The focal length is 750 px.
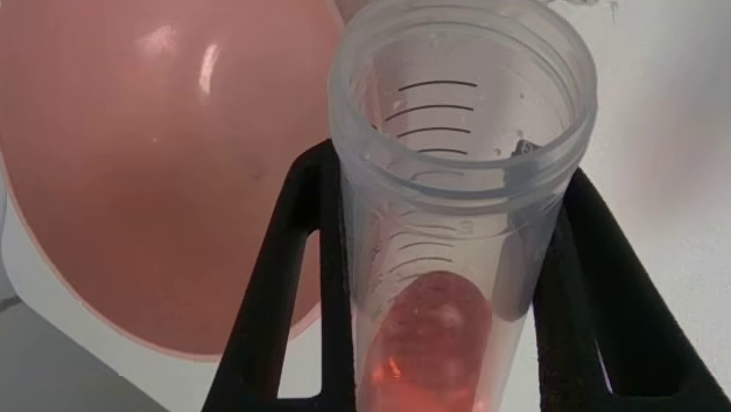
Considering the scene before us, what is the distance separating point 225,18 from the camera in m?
0.284

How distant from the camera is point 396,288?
110mm

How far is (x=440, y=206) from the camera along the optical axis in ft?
0.311

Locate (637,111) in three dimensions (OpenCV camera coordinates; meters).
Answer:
(0.087, -0.030, 0.238)

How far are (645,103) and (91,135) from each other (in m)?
0.199

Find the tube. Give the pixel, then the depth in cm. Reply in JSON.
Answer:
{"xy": [451, 245], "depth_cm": 10.0}

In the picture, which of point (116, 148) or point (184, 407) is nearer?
point (116, 148)

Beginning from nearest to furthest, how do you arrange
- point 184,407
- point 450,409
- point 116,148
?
point 450,409 → point 116,148 → point 184,407

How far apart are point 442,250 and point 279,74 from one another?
0.198 metres

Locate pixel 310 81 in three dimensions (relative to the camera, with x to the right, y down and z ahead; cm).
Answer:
(-2.0, -4.7, 28.0)

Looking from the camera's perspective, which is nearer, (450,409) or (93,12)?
(450,409)

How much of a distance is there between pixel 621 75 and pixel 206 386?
0.235 metres

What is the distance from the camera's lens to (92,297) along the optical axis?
26.3 cm

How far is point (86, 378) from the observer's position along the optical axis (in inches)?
22.32

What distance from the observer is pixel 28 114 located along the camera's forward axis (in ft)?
0.881

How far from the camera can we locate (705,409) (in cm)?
7.5

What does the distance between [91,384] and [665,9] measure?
501 mm

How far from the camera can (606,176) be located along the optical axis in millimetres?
248
